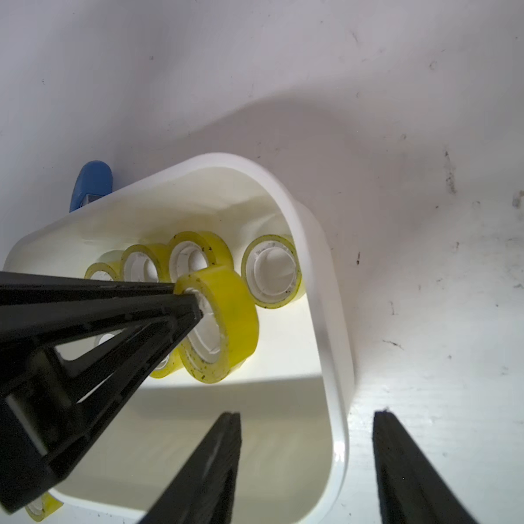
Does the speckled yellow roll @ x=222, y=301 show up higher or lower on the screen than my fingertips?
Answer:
higher
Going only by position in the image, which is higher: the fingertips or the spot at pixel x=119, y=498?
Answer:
the fingertips
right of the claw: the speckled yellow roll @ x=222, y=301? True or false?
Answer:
false
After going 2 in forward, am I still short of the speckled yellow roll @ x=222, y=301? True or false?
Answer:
true
